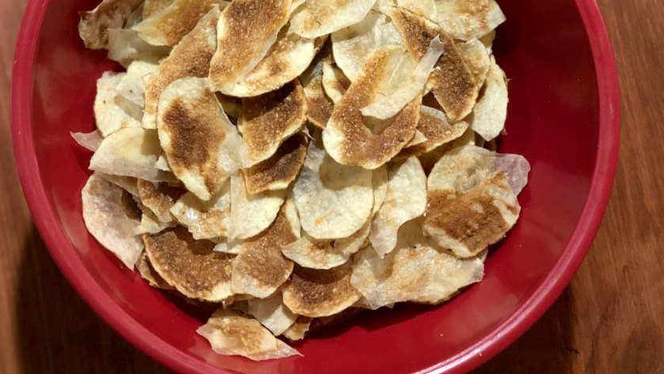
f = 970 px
Q1. What is the true length of the pale potato chip at (412, 271), not its size in pixels (inches)? Round it. Just the number.
A1. 2

Q2. Is the pale potato chip at (412, 271) more than 2 in in width?
A2. No.

